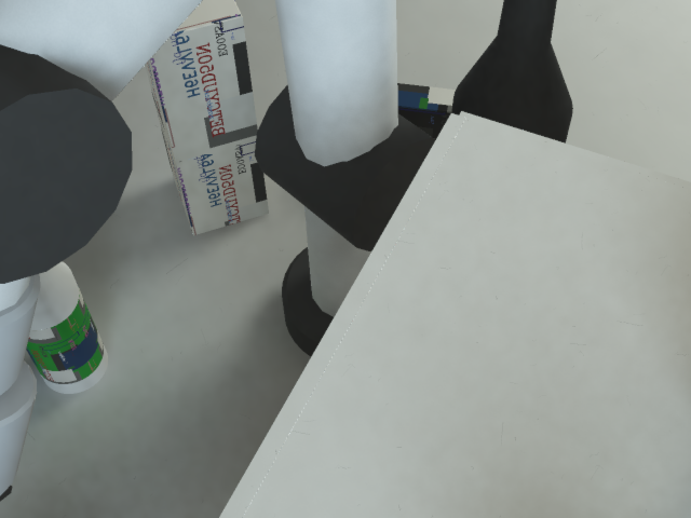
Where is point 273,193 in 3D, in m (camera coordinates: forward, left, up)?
(0.803, 0.062, 0.056)

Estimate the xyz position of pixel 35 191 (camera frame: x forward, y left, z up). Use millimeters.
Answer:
(329, 110, 24)

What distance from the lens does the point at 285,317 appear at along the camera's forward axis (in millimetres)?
707

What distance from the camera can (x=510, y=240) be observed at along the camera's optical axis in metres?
0.38

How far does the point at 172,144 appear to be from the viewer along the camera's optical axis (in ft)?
2.26

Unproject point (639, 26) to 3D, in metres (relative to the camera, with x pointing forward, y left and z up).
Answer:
(0.922, -0.289, 0.228)

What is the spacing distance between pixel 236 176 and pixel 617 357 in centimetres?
44.9

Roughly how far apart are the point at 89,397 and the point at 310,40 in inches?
13.82

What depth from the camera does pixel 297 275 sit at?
70.8 cm

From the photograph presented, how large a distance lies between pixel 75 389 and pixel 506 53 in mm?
390

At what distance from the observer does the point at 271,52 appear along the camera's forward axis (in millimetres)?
911

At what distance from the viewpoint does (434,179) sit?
0.40m

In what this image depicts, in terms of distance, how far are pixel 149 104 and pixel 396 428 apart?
0.61 metres

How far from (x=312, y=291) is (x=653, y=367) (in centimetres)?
37.3

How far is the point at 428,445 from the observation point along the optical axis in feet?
1.07

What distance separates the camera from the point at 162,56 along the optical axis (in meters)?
0.62

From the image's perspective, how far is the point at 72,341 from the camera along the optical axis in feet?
2.11
